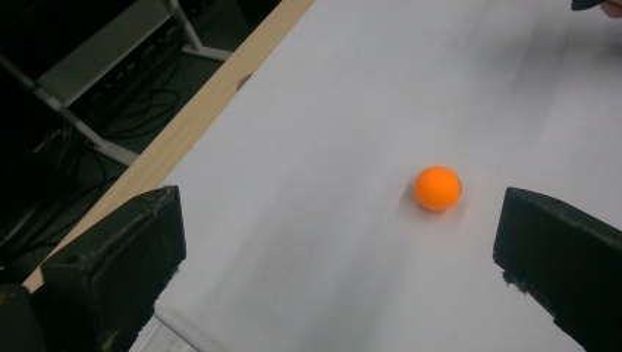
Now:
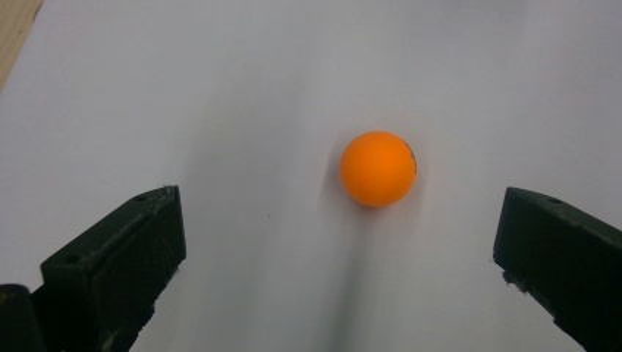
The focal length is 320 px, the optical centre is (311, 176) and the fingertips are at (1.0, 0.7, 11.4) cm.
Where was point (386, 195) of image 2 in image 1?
[439, 203]
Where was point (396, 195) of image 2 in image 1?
[446, 204]
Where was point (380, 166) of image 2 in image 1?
[437, 184]
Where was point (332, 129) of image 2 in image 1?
[408, 170]
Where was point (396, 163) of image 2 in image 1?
[447, 184]
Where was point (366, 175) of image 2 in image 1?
[428, 188]
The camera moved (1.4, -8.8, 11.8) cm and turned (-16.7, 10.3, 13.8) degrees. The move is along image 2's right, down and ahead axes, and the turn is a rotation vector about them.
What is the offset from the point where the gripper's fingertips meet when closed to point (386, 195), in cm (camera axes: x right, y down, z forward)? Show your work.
Same point in image 1: (439, 203)
Lens distortion: small
With the camera's turn undone = (439, 203) rotated by (16.7, -10.3, -13.8) degrees = (371, 86)
Disparity in y = 86 - 195 = -109 px
Pixels from centre = 86 - 176 = -90 px
Depth = (focal length * move down - pixels from centre * move ahead) / disparity = (320 * (-8.8) - (-90) * 11.8) / (-109) = (-2816 - (-1062)) / (-109) = -1754 / (-109) = 16.1 cm
Right of the camera = (x - centre x) * depth / focal length = (386 - 311) * 16.1 / 320 = 3.8 cm
Down from the camera = (y - centre y) * depth / focal length = (195 - 176) * 16.1 / 320 = 1.0 cm
From the fingertips = (right, down, depth) - fingertips = (3.8, 1.0, 16.1) - (1.0, 0.7, 11.4) = (2.8, 0.3, 4.7) cm
Would the fingertips close on that exact spot? no
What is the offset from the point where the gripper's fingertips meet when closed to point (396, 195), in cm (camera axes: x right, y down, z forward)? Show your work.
Same point in image 1: (446, 204)
Lens distortion: small
With the camera's turn undone = (446, 204) rotated by (16.7, -10.3, -13.8) degrees = (377, 86)
Disparity in y = 86 - 195 = -109 px
Pixels from centre = 86 - 176 = -90 px
Depth = (focal length * move down - pixels from centre * move ahead) / disparity = (320 * (-8.8) - (-90) * 11.8) / (-109) = (-2816 - (-1062)) / (-109) = -1754 / (-109) = 16.1 cm
Right of the camera = (x - centre x) * depth / focal length = (396 - 311) * 16.1 / 320 = 4.3 cm
Down from the camera = (y - centre y) * depth / focal length = (195 - 176) * 16.1 / 320 = 1.0 cm
From the fingertips = (right, down, depth) - fingertips = (4.3, 1.0, 16.1) - (1.0, 0.7, 11.4) = (3.3, 0.3, 4.7) cm
Would the fingertips close on that exact spot? no
